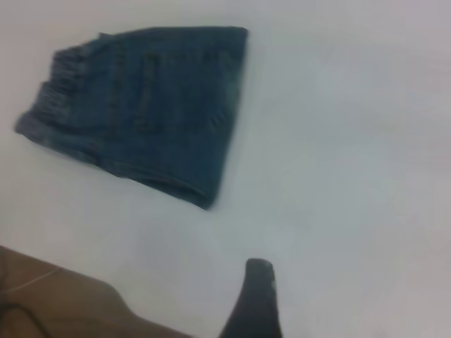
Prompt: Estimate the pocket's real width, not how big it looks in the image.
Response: 119 millimeters.

